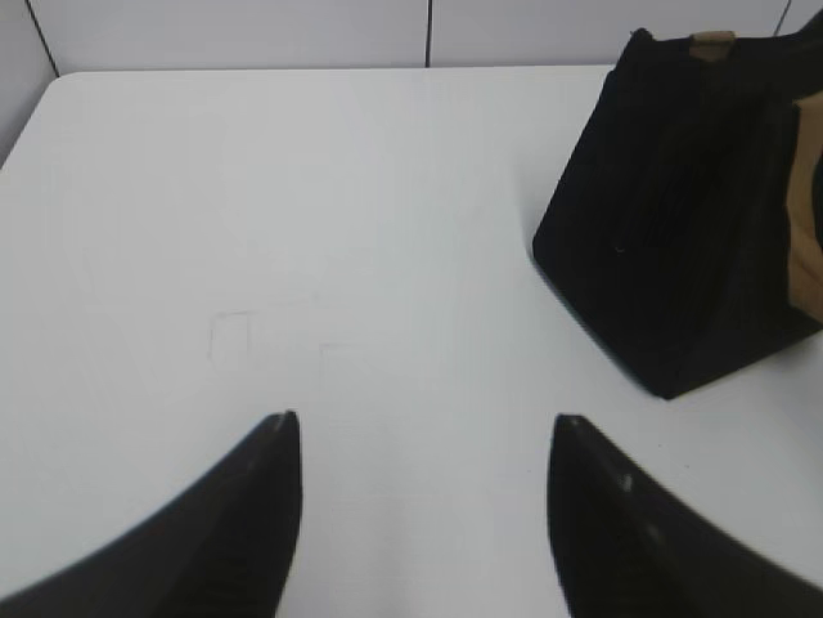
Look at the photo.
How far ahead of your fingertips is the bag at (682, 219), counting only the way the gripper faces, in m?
approx. 0.220 metres

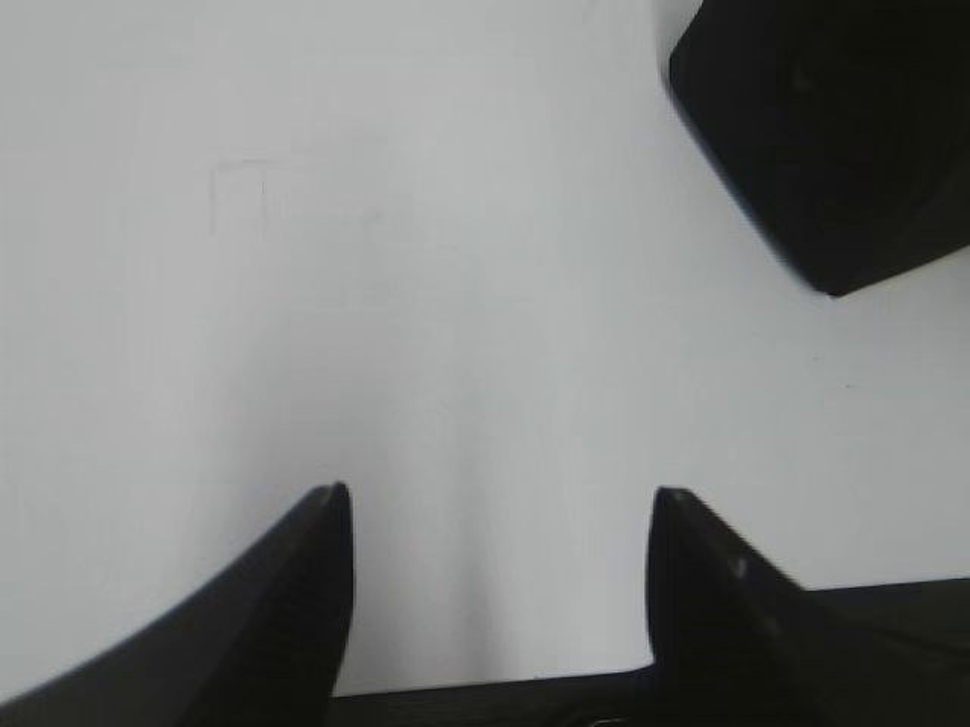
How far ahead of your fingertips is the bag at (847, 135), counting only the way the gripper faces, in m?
approx. 0.190 metres

